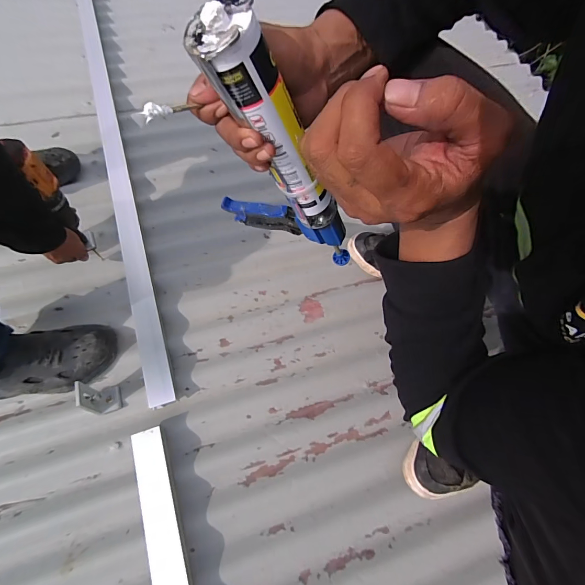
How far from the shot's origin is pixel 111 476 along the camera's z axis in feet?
1.75

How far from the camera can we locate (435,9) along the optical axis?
1.070ft

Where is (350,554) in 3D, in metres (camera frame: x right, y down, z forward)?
(0.092, 0.418, 0.523)

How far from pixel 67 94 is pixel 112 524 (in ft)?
3.42

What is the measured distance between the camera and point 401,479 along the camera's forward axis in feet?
1.90

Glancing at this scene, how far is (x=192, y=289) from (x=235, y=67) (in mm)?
516

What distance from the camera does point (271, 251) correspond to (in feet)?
2.41

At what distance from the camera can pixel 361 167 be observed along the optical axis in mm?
156

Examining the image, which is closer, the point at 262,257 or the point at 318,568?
the point at 318,568

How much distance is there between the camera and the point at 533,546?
0.738 ft

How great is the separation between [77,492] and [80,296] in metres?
0.34

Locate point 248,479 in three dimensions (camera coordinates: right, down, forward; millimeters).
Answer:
(-74, 314, 551)

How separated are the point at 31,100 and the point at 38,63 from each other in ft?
0.31

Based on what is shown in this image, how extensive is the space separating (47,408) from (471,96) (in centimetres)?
71.4

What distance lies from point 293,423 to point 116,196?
0.60 m

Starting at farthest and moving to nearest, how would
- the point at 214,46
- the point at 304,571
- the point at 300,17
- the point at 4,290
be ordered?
the point at 300,17, the point at 4,290, the point at 304,571, the point at 214,46

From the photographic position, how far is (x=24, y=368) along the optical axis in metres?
0.53

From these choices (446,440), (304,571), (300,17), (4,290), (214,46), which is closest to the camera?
(214,46)

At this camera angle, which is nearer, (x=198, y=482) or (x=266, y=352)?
(x=198, y=482)

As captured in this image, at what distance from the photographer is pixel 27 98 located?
0.86 meters

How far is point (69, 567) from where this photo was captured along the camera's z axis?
18.63 inches

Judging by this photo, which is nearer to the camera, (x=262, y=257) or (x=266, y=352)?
(x=266, y=352)

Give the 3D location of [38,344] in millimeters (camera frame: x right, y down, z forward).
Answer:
(-426, 86, 550)
